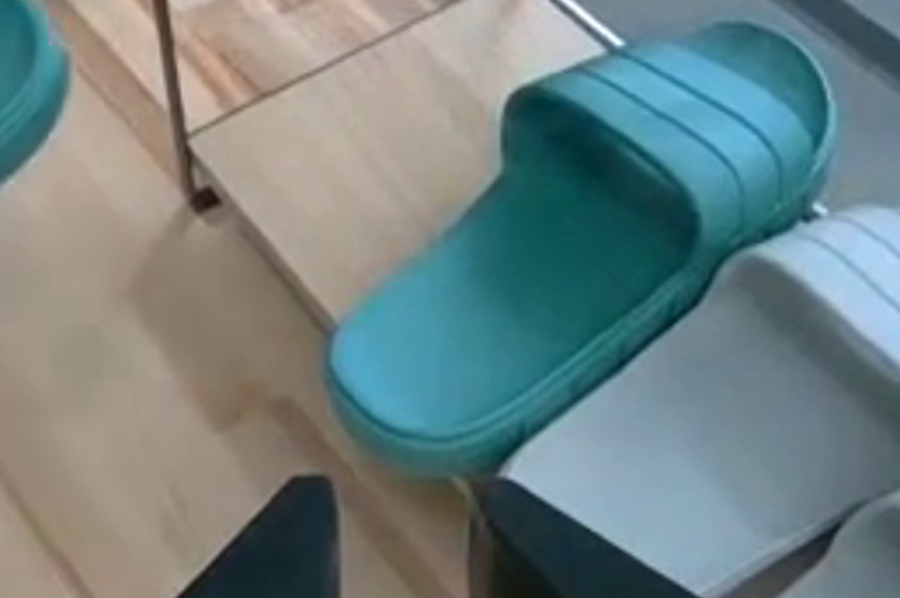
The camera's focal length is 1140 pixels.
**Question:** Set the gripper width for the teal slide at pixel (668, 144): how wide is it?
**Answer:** Roughly 100 millimetres.

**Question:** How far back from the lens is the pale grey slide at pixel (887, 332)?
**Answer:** Roughly 382 millimetres.

